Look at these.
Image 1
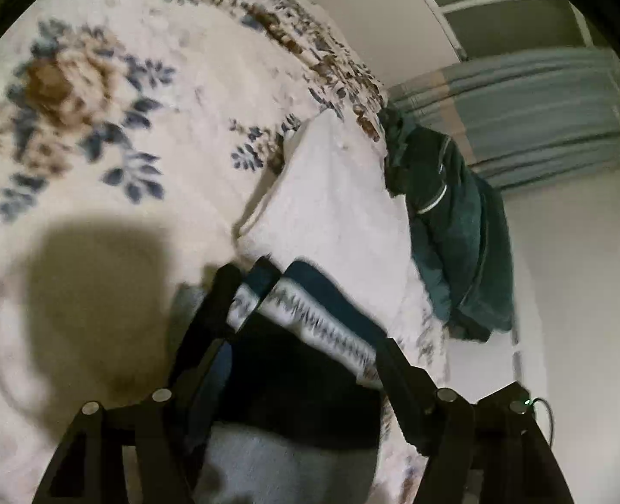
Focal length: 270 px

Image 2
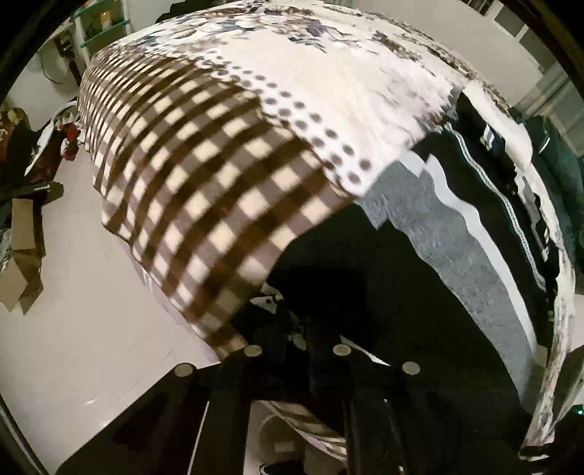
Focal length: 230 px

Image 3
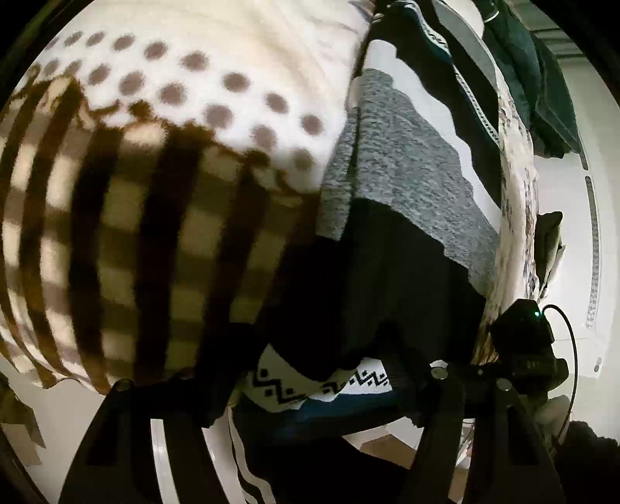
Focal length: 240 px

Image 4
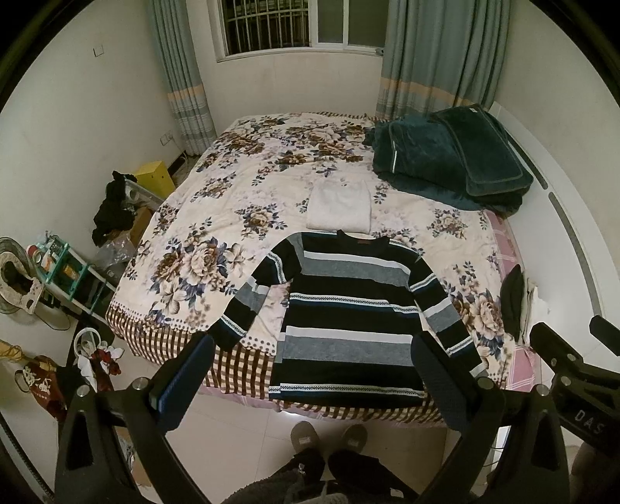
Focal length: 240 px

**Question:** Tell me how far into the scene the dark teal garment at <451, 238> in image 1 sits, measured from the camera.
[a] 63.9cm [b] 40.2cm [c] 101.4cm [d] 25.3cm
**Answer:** [a]

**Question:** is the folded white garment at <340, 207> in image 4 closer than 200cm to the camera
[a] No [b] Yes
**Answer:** [b]

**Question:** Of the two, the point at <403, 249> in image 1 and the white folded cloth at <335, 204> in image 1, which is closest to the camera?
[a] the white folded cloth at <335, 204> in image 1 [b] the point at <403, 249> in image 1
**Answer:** [a]

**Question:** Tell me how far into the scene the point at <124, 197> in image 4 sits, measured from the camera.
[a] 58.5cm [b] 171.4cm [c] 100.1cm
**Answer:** [c]

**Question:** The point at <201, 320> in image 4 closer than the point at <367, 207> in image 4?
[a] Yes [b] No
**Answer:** [a]

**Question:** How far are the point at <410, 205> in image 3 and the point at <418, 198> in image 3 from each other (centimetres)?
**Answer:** 0.9cm

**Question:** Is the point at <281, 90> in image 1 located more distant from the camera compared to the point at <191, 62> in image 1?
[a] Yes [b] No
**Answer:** [a]

